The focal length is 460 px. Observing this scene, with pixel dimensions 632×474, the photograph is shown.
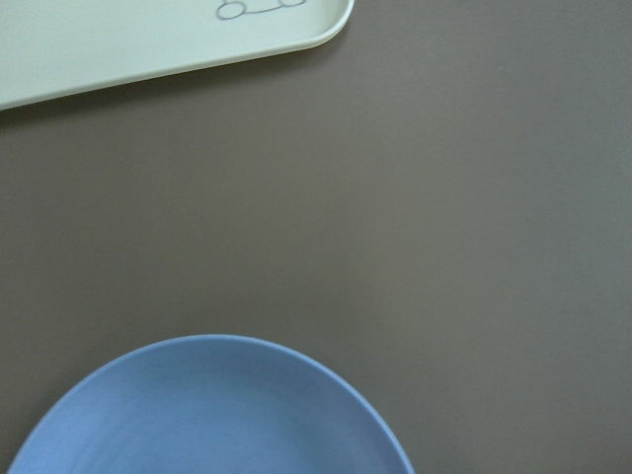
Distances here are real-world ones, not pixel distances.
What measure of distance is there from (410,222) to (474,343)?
8.3cm

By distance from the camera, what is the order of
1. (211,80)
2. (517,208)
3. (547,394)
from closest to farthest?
(547,394), (517,208), (211,80)

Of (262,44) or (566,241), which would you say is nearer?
(566,241)

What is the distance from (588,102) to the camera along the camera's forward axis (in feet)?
0.99

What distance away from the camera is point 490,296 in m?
0.28

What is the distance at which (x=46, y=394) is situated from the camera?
0.28 m

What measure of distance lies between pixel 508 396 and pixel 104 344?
0.25 meters

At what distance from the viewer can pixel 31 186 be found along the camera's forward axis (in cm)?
30.2

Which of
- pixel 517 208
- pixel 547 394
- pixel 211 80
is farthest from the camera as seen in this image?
pixel 211 80

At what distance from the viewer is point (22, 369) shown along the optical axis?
0.28 m

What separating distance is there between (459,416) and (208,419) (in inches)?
5.83

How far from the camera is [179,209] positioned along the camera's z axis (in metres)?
0.30

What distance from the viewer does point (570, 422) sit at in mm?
267

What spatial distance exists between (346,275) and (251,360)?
7.7 cm

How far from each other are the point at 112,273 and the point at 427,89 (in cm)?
23.9

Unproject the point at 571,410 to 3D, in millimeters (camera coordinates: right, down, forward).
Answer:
(150, 103, 269)

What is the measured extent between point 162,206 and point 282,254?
85 mm

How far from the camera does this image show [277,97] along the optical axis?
0.31 metres

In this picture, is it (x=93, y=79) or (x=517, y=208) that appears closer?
(x=517, y=208)

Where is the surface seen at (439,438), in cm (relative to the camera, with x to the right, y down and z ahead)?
(7.2, 12.0, 26.9)

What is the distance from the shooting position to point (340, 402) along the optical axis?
26.3 centimetres

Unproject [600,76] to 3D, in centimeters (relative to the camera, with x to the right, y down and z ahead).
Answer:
(19.0, -10.7, 30.5)

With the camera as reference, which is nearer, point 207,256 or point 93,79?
point 207,256
